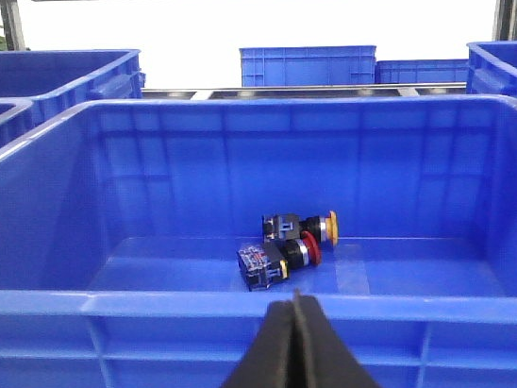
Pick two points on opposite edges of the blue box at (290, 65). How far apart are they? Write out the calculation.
Real size: about 36.9 cm
Edge pixels: (242, 67), (375, 64)
Size in pixels = sqrt((375 - 242)^2 + (67 - 64)^2) = 133 px
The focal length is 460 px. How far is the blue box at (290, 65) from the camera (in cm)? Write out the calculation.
Depth = focal length * real size / size in pixels = 460 * 36.9 / 133 = 127.6 cm
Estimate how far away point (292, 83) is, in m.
1.303
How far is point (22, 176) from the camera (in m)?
0.351
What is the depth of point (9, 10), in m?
1.789
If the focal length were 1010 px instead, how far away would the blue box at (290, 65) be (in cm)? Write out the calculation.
Depth = focal length * real size / size in pixels = 1010 * 36.9 / 133 = 280.2 cm
